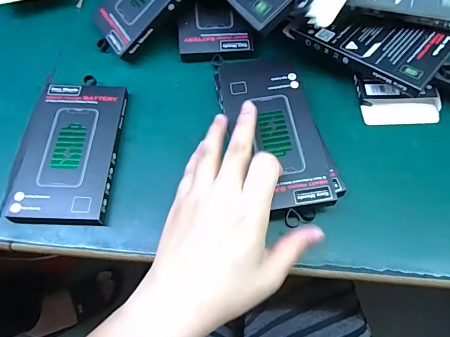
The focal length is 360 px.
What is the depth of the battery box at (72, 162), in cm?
32.9
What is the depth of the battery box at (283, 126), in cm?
32.4
